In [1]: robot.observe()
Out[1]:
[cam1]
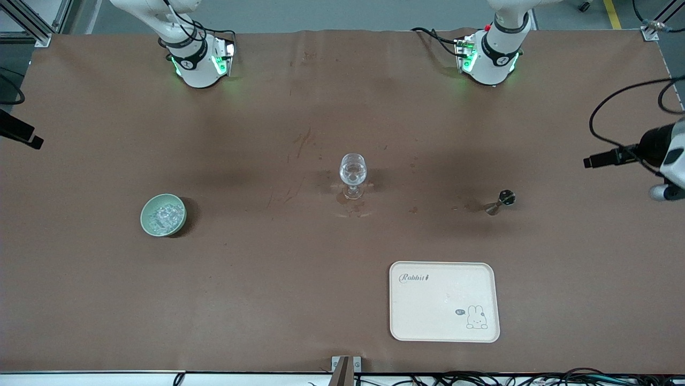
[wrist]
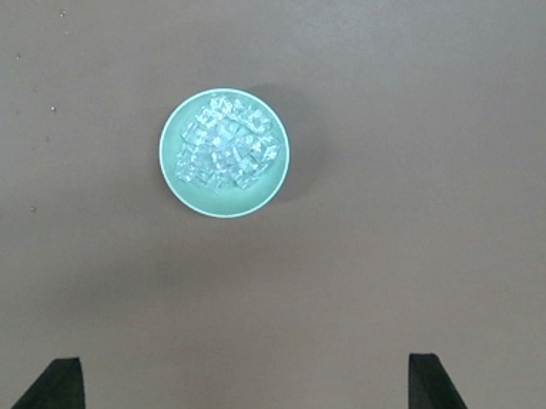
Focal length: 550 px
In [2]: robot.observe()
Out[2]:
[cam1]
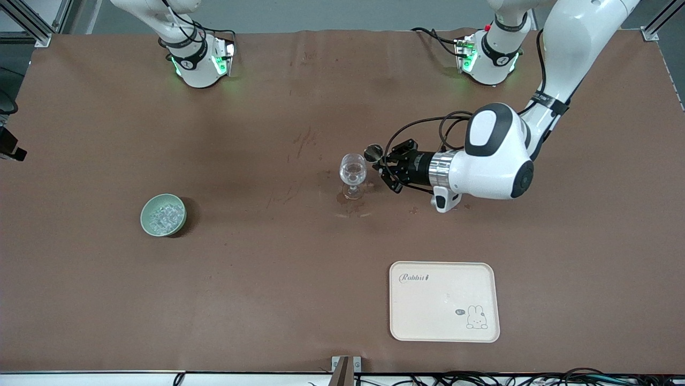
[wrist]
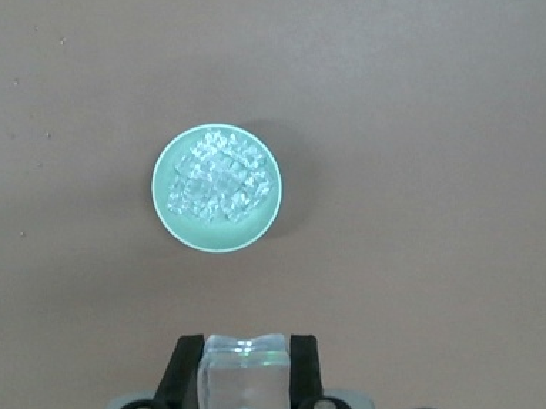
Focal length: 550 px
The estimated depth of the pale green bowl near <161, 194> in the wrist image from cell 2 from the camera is twenty-three inches.
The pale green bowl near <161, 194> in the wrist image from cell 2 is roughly five inches across.
